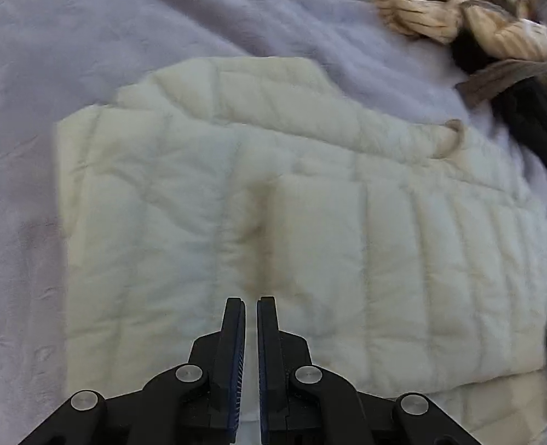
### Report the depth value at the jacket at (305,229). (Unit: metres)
0.179 m.

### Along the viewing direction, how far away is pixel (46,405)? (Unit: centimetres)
11.7 cm.

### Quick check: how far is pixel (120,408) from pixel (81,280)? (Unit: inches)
3.4 in.

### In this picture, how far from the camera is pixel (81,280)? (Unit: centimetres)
12.8 cm.

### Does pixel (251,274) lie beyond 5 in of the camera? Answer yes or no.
Yes.

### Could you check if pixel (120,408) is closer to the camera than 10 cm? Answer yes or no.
Yes.

